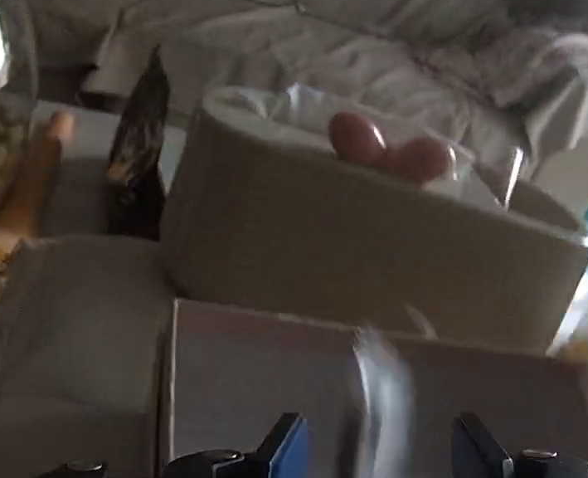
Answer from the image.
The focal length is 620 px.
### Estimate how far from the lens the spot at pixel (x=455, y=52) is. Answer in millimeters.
About 1686 mm.

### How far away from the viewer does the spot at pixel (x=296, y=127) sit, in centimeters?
Its depth is about 31.7 cm.

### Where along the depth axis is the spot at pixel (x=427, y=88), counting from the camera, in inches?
I'd estimate 58.1 in.

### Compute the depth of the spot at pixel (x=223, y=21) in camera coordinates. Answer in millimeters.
Its depth is about 1417 mm.

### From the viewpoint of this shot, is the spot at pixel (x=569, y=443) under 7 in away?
No

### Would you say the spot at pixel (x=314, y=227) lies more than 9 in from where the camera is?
Yes

